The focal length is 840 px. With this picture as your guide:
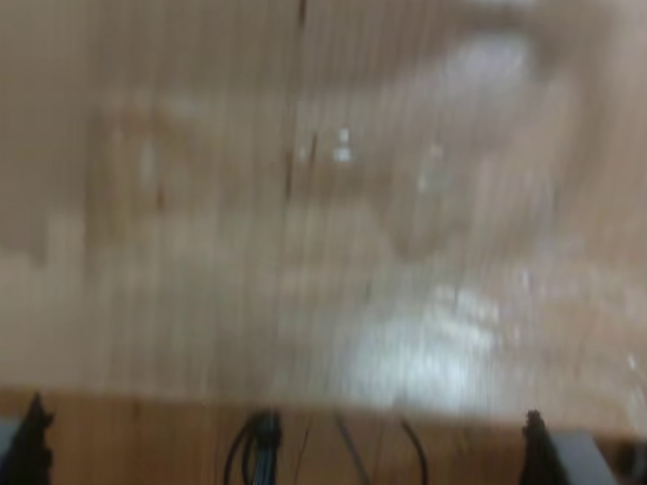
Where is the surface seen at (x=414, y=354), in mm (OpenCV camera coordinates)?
(21, 26, 201)

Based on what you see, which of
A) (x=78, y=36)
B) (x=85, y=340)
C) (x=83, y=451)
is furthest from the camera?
(x=83, y=451)

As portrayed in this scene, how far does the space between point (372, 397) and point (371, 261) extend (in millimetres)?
35

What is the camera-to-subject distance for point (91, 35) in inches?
6.73

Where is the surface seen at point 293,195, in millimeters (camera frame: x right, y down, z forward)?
(-7, -10, 186)

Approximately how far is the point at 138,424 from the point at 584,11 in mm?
846

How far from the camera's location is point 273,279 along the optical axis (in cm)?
19.2

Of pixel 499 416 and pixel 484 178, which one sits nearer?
pixel 484 178

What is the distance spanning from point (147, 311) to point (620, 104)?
11.4cm

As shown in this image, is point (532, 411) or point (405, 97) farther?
point (532, 411)

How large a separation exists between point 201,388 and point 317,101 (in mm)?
74

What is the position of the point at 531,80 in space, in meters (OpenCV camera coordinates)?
(0.044, -0.034, 0.181)

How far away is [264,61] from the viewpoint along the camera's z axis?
17.5 centimetres

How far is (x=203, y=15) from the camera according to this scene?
0.171m

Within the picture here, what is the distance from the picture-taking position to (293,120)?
18.0cm

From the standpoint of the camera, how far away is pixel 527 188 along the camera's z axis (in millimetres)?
189

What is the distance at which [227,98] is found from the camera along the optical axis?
177 mm

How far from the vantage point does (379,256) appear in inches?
7.56

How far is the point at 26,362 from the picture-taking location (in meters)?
0.195

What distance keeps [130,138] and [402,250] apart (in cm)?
6.5

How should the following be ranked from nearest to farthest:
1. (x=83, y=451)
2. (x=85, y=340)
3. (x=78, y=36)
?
(x=78, y=36) < (x=85, y=340) < (x=83, y=451)

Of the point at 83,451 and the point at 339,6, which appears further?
the point at 83,451

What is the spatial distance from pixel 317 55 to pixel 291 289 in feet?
0.174
